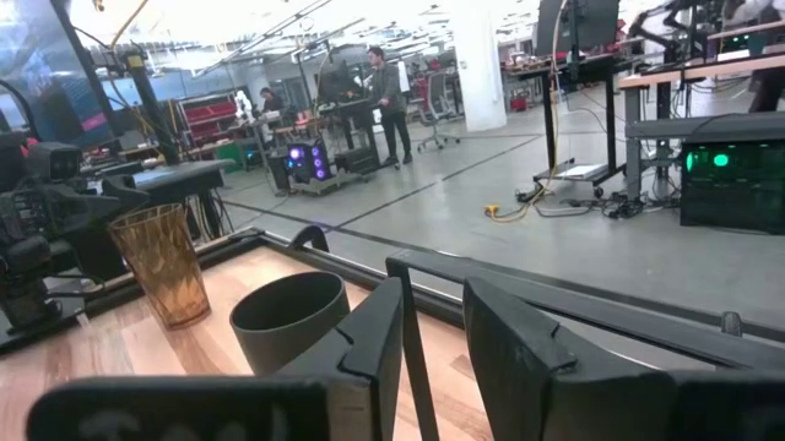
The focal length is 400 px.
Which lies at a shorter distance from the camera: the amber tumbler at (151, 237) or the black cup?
The black cup.
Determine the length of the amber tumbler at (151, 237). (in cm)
17.0cm.
